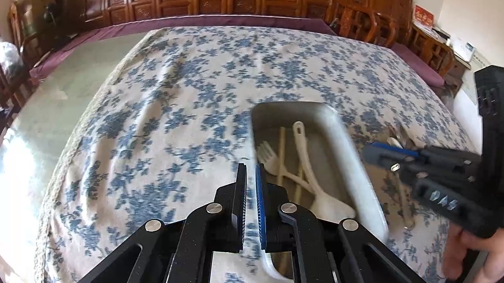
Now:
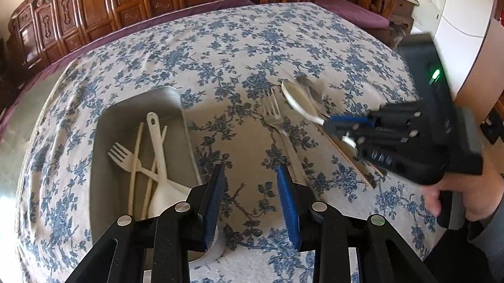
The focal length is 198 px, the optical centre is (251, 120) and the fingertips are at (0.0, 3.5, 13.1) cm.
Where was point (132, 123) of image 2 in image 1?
[268, 123]
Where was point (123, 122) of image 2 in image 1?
[262, 121]
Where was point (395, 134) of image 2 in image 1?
[462, 176]
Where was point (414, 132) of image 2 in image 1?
[471, 178]
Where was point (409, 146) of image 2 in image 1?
[471, 191]
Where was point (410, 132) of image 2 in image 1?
[468, 177]
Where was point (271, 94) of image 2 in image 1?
[382, 133]
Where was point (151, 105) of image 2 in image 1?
[298, 115]
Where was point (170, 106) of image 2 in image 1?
[316, 121]
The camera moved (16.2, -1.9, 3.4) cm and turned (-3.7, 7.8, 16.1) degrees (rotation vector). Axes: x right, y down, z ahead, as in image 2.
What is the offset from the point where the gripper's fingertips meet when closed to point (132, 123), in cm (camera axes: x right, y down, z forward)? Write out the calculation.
In image 1: (268, 123)
Lens distortion: too large to triangulate
Estimated depth ≈ 24.6 cm
Right of the camera ≈ -17.1 cm
Down from the camera ≈ 0.4 cm
From the fingertips = (right, down, depth) - fingertips = (-17.1, 0.4, 24.6) - (0.0, 3.5, 13.1) = (-17.1, -3.1, 11.5) cm
Between the fingers? no
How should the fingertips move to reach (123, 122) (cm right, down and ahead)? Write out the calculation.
In image 1: (262, 121)
Lens distortion: too large to triangulate
Estimated depth ≈ 23.7 cm
Right of the camera ≈ -18.0 cm
Down from the camera ≈ 0.3 cm
From the fingertips = (right, down, depth) - fingertips = (-18.0, 0.3, 23.7) - (0.0, 3.5, 13.1) = (-18.0, -3.2, 10.6) cm
Between the fingers? no
